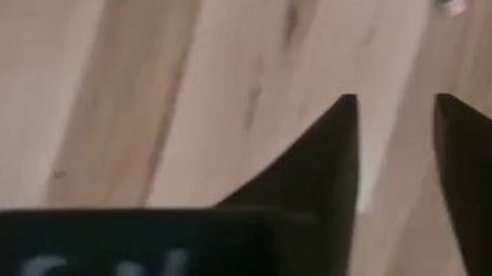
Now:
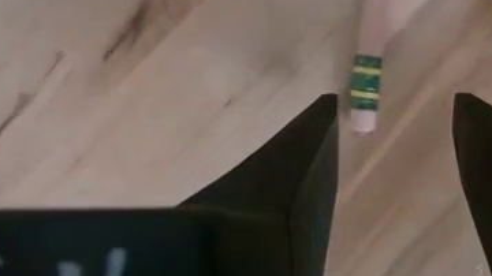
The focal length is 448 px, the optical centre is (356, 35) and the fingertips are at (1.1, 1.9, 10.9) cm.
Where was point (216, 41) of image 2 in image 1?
[343, 7]
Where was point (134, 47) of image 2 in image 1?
[297, 34]
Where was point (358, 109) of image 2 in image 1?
[447, 1]
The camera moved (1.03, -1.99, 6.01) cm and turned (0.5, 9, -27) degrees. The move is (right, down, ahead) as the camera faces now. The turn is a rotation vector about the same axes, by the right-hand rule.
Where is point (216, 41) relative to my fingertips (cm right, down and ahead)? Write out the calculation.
In image 1: (343, 7)
Lens distortion: small
Corrected for the turn = (343, 7) rotated by (-0.5, -9, 27) degrees = (288, -9)
Shift in x = 288 - 216 = 72 px
Pixels from centre = 288 - 356 = -68 px
Depth = (focal length * move right - pixels from centre * move ahead) / shift = (448 * 1.03 - (-68) * 6.01) / 72 = (461.44 - (-408.68)) / 72 = 870.12 / 72 = 12.1 cm
Right of the camera = (x - centre x) * depth / focal length = (216 - 356) * 12.1 / 448 = -3.8 cm
Down from the camera = (y - centre y) * depth / focal length = (41 - 35) * 12.1 / 448 = 0.2 cm
Offset = (right, down, depth) - fingertips = (-3.8, 0.2, 12.1) - (1.1, 1.9, 10.9) = (-4.9, -1.7, 1.2) cm
Is that point where the fingertips would close? no
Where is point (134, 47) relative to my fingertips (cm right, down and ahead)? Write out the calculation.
In image 1: (297, 34)
Lens distortion: small
Corrected for the turn = (297, 34) rotated by (-0.5, -9, 27) degrees = (232, -6)
Shift in x = 232 - 134 = 98 px
Pixels from centre = 232 - 356 = -124 px
Depth = (focal length * move right - pixels from centre * move ahead) / shift = (448 * 1.03 - (-124) * 6.01) / 98 = (461.44 - (-745.24)) / 98 = 1206.68 / 98 = 12.3 cm
Right of the camera = (x - centre x) * depth / focal length = (134 - 356) * 12.3 / 448 = -6.1 cm
Down from the camera = (y - centre y) * depth / focal length = (47 - 35) * 12.3 / 448 = 0.3 cm
Offset = (right, down, depth) - fingertips = (-6.1, 0.3, 12.3) - (1.1, 1.9, 10.9) = (-7.2, -1.6, 1.4) cm
Is that point where the fingertips would close? no
